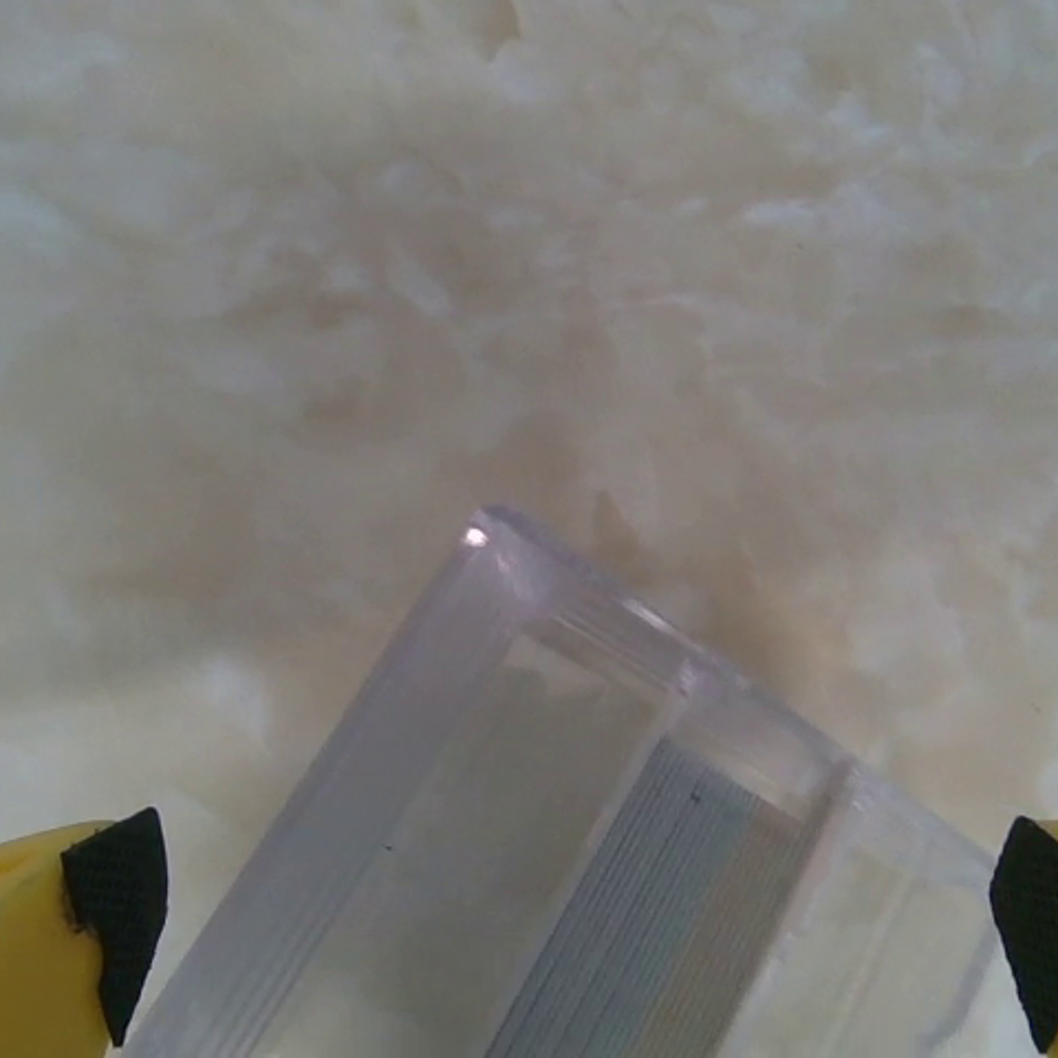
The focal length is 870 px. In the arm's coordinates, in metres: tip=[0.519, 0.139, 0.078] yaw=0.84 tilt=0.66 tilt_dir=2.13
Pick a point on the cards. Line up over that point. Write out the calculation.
Cards: at (638, 913)
Spot straight below the gripper: (494, 798)
Offset right in the image ≈ 0.028 m
Offset up in the image ≈ -0.022 m
Image right, in the arm's axes = (cos(yaw), sin(yaw)) = (cos(0.84), sin(0.84)) = (0.667, 0.745)
Image up, in the arm's axes = (-sin(yaw), cos(yaw)) = (-0.745, 0.667)
Move = offset right × image right + offset up × image up = 0.028 × (0.667, 0.745) + (-0.022) × (-0.745, 0.667) = (0.035, 0.006) m
Target = tip + move = (0.519, 0.139) + (0.035, 0.006) = (0.554, 0.145) m
Length of the move = √(0.035² + 0.006²) = 0.036 m
Lined up already (within 0.02 m)? 0.036 ≥ 0.02, so no
